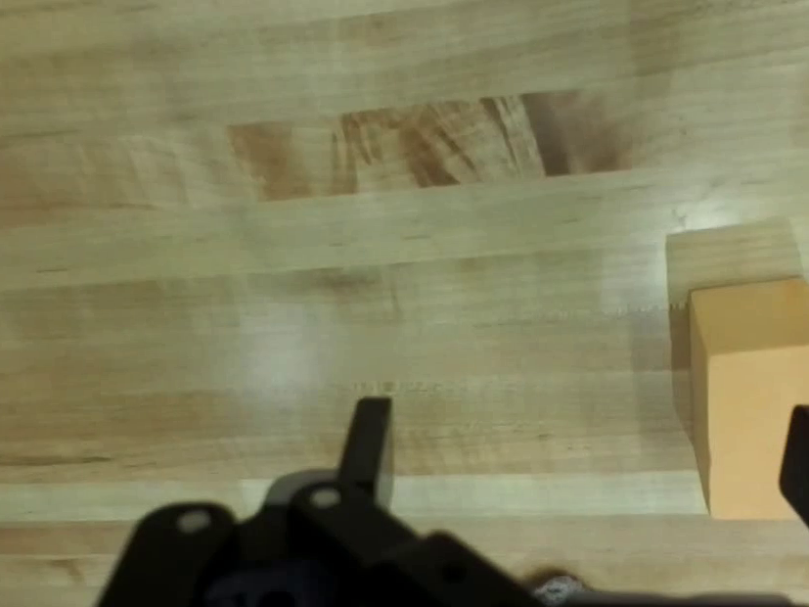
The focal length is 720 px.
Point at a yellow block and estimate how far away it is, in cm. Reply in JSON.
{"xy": [765, 345], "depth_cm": 20.5}
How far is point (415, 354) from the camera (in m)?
0.267
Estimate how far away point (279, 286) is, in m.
0.255
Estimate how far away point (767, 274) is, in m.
0.234
